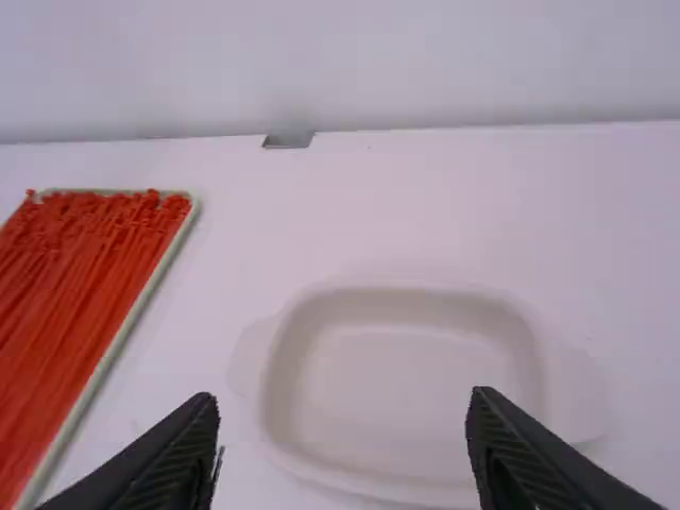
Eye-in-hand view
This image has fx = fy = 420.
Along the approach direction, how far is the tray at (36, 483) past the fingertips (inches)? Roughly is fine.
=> 5 inches or so.
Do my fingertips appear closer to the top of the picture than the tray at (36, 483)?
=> Yes.
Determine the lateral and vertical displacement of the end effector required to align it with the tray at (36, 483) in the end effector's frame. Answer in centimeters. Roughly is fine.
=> It's 23 centimeters left and 21 centimeters down in the gripper's frame.
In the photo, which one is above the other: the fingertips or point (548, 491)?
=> In the photo, the fingertips are above point (548, 491).
